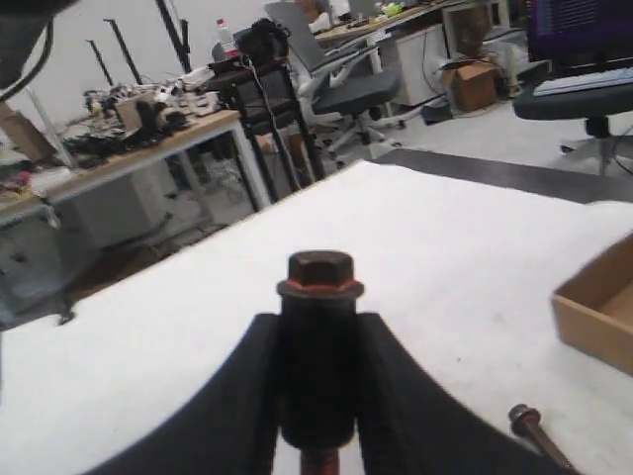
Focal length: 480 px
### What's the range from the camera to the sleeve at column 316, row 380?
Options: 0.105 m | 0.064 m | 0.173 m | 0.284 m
0.105 m

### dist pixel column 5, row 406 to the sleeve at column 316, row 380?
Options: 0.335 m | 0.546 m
0.546 m

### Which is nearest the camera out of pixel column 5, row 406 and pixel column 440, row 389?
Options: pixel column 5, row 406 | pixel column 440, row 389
pixel column 440, row 389

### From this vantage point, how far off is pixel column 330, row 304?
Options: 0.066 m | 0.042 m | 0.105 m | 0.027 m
0.105 m

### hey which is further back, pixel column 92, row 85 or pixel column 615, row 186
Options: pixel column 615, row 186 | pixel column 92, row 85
pixel column 92, row 85

